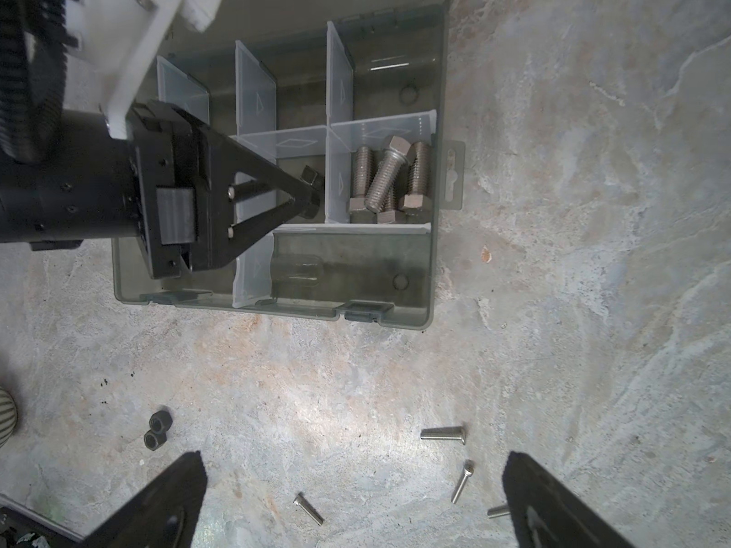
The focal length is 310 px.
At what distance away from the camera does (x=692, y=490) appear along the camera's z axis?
218 mm

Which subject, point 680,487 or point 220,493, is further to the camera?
point 220,493

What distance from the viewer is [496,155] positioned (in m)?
0.244

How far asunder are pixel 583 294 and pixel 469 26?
0.205 m

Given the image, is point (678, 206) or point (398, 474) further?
point (398, 474)

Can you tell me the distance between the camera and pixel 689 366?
217 mm

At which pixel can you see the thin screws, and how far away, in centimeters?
[463,481], 25.2 centimeters

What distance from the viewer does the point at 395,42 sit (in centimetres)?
25.9

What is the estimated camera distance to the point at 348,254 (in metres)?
0.275

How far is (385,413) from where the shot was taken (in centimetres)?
27.2

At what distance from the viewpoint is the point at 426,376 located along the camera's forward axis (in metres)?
0.262

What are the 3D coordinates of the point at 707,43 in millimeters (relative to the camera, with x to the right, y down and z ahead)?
(213, -134, 213)

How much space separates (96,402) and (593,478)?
1.759ft

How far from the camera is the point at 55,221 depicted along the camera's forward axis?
0.134 meters

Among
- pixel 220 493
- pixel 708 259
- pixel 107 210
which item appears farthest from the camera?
pixel 220 493

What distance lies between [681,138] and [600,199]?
0.179 feet

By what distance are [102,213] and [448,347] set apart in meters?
0.242

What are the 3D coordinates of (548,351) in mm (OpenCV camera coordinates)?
(139, 57, 238)
